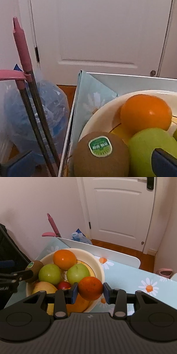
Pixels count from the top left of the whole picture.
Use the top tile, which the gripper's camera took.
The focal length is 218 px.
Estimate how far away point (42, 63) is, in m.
1.355
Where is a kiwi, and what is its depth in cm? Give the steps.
Position in the image: (101, 165)
Endpoints: (73, 166), (129, 166)
Size in the image = 129 − 73 = 56 px
True size ≈ 4.7 cm
Distance = focal length × true size ÷ size in the image = 218 × 4.7 ÷ 56 = 18.3 cm
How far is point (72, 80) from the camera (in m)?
1.443
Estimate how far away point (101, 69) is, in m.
1.352
